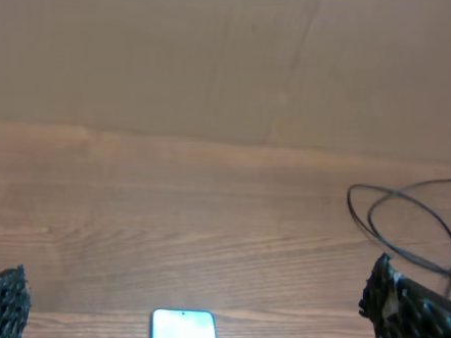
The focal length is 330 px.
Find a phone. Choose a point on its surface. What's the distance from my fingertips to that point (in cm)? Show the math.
Where the fingertips would meet: pixel (183, 287), depth ≈ 9.5 cm
Phone: pixel (182, 327), depth ≈ 38.7 cm
Ahead = object depth − fingertip depth = 38.7 − 9.5 = 29.2 cm
Right of the fingertips ≈ -0.5 cm
Down from the fingertips ≈ 15.0 cm
Total distance = √(ahead² + right² + down²) = √(29.2² + (-0.5)² + 15.0²) = 32.8 cm
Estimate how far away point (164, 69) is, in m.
0.60
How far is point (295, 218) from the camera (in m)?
0.57
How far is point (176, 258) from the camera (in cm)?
46.2
